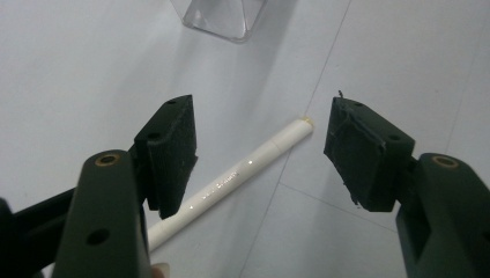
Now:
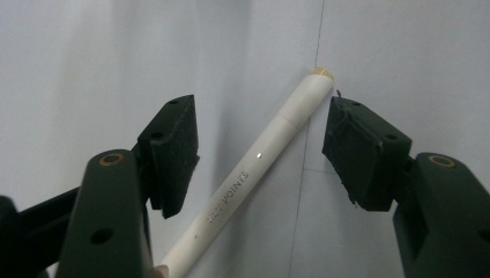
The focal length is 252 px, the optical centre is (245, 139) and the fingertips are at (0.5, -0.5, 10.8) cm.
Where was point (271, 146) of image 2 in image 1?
[260, 159]
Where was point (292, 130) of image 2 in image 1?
[277, 152]
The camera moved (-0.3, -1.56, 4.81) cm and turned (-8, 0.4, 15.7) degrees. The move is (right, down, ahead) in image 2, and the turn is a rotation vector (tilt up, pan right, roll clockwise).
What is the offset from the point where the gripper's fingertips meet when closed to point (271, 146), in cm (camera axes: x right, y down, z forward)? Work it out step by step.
Same point in image 1: (260, 159)
Lens distortion: small
Corrected for the turn = (260, 159) rotated by (8, -0.4, -15.7) degrees = (258, 120)
Disparity in y = 120 - 146 = -26 px
Pixels from centre = 120 - 139 = -19 px
Depth = (focal length · move down - pixels from centre · move ahead) / disparity = (252 · (-1.56) - (-19) · 4.81) / (-26) = (-393.12 - (-91.39)) / (-26) = -301.73 / (-26) = 11.6 cm
Right of the camera = (x - centre x) · depth / focal length = (271 - 245) · 11.6 / 252 = 1.2 cm
Down from the camera = (y - centre y) · depth / focal length = (146 - 139) · 11.6 / 252 = 0.3 cm
Offset = (right, down, depth) - fingertips = (1.2, 0.3, 11.6) - (0.5, -0.5, 10.8) = (0.7, 0.8, 0.8) cm
Between the fingers? maybe
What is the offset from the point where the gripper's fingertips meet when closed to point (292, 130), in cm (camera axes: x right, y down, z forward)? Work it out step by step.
Same point in image 1: (277, 152)
Lens distortion: small
Corrected for the turn = (277, 152) rotated by (8, -0.4, -15.7) degrees = (273, 108)
Disparity in y = 108 - 130 = -22 px
Pixels from centre = 108 - 139 = -31 px
Depth = (focal length · move down - pixels from centre · move ahead) / disparity = (252 · (-1.56) - (-31) · 4.81) / (-22) = (-393.12 - (-149.11)) / (-22) = -244.01 / (-22) = 11.1 cm
Right of the camera = (x - centre x) · depth / focal length = (292 - 245) · 11.1 / 252 = 2.1 cm
Down from the camera = (y - centre y) · depth / focal length = (130 - 139) · 11.1 / 252 = -0.4 cm
Offset = (right, down, depth) - fingertips = (2.1, -0.4, 11.1) - (0.5, -0.5, 10.8) = (1.6, 0.1, 0.3) cm
Between the fingers? yes
